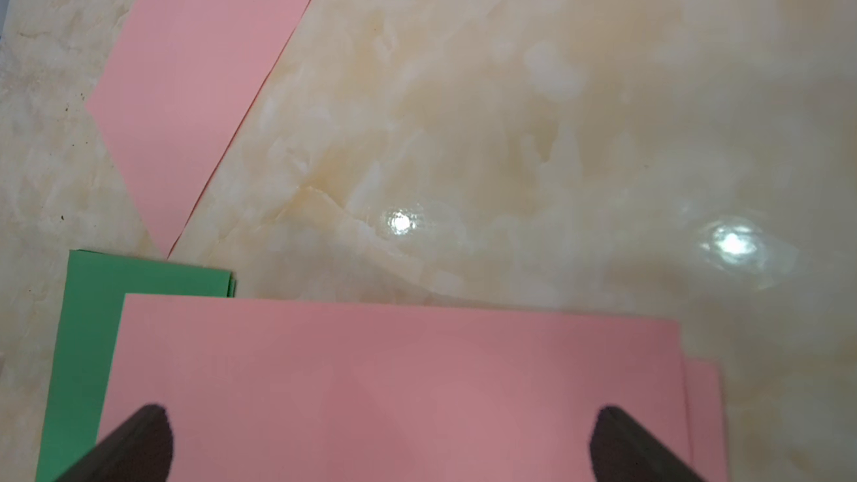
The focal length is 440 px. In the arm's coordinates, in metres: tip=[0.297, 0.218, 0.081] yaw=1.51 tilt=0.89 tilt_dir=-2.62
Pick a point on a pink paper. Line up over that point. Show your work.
Pink paper: at (219, 9)
Where the gripper would land: (492, 391)
Gap right in the image ≈ -0.173 m
Gap up in the image ≈ 0.199 m
Image right, in the arm's axes = (cos(yaw), sin(yaw)) = (cos(1.51), sin(1.51)) = (0.061, 0.998)
Image up, in the arm's axes = (-sin(yaw), cos(yaw)) = (-0.998, 0.061)
Move = gap right * image right + gap up * image up = -0.173 * (0.061, 0.998) + 0.199 * (-0.998, 0.061) = (-0.209, -0.161) m
New position = tip + move = (0.297, 0.218) + (-0.209, -0.161) = (0.088, 0.057) m
Distance to move = sqrt((-0.209)^2 + (-0.161)^2) = 0.264 m
Lined up before moving (within 0.02 m)? 0.264 >= 0.02, so no
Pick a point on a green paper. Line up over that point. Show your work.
Green paper: at (101, 278)
Where the gripper would land: (492, 391)
Gap right in the image ≈ -0.279 m
Gap up in the image ≈ 0.040 m
Image right, in the arm's axes = (cos(yaw), sin(yaw)) = (cos(1.51), sin(1.51)) = (0.061, 0.998)
Image up, in the arm's axes = (-sin(yaw), cos(yaw)) = (-0.998, 0.061)
Move = gap right * image right + gap up * image up = -0.279 * (0.061, 0.998) + 0.040 * (-0.998, 0.061) = (-0.057, -0.276) m
New position = tip + move = (0.297, 0.218) + (-0.057, -0.276) = (0.240, -0.058) m
Distance to move = sqrt((-0.057)^2 + (-0.276)^2) = 0.282 m
Lined up before moving (within 0.02 m)? 0.282 >= 0.02, so no
